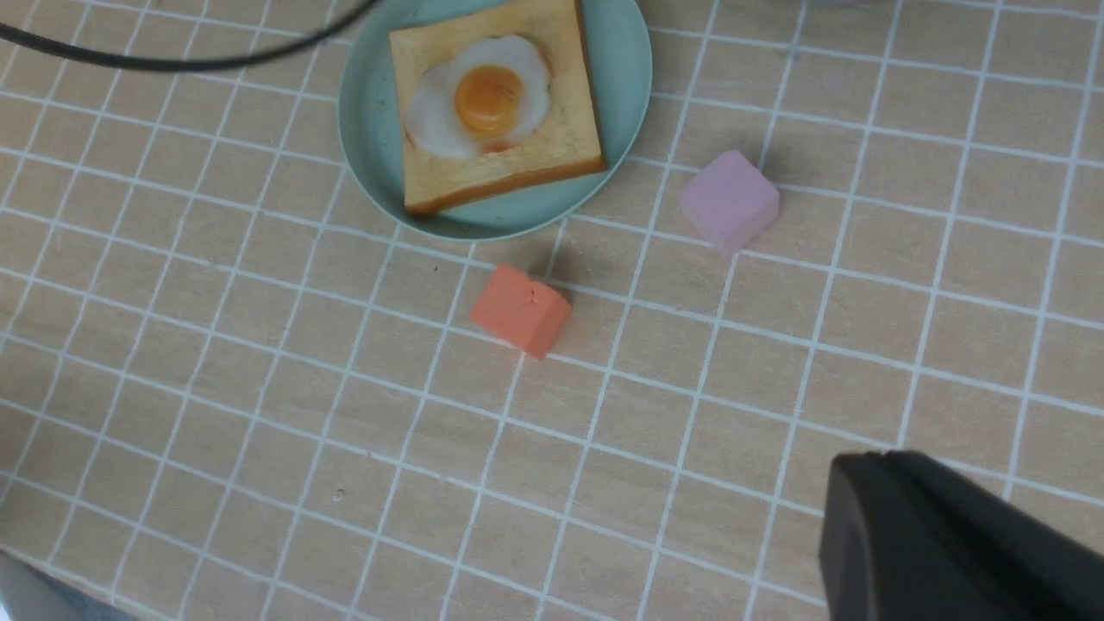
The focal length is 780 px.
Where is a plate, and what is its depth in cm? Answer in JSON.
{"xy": [504, 216], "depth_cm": 44.5}
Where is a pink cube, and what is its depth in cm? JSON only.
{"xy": [730, 197], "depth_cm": 38.4}
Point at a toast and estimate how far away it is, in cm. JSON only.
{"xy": [557, 153], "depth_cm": 42.8}
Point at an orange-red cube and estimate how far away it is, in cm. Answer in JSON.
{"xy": [523, 311], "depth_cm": 39.5}
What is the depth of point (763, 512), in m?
0.379
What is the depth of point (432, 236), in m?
0.433
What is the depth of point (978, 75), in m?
0.403
